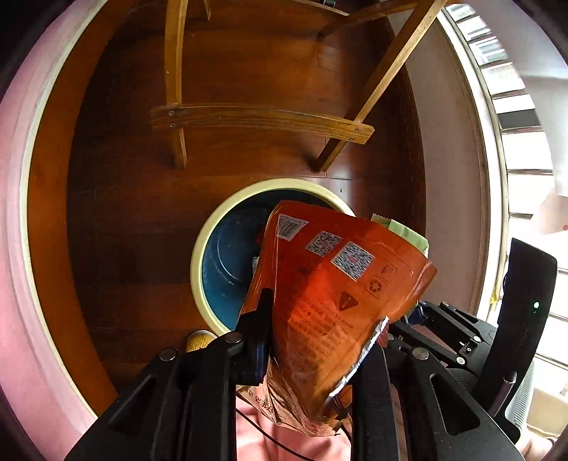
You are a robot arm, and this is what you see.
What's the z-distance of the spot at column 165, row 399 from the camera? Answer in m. 0.043
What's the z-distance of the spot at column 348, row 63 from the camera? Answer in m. 0.571
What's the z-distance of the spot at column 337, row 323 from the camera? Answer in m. 0.074
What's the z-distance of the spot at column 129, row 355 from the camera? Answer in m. 0.502
